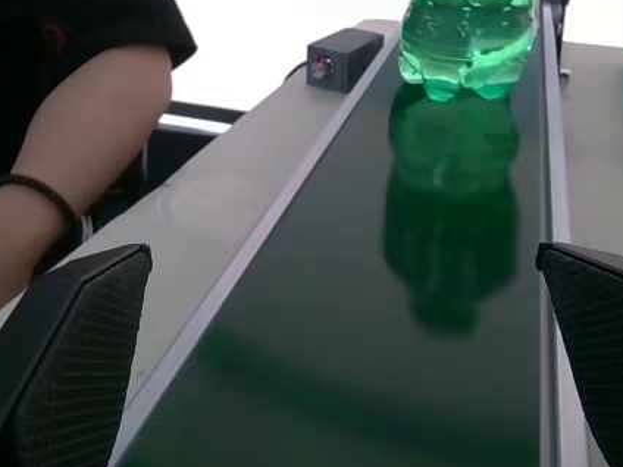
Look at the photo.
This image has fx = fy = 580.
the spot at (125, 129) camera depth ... 43.7 cm
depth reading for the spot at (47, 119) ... 41.3 cm
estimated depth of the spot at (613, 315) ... 8.2 cm
